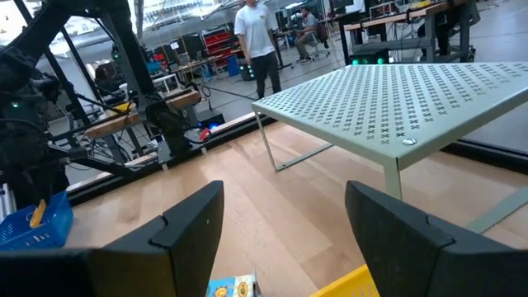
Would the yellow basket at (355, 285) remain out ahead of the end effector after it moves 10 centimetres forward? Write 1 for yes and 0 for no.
0
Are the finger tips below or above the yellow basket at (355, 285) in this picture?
above
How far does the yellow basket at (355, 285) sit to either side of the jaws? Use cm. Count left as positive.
-5.9
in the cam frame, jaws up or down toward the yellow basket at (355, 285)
down
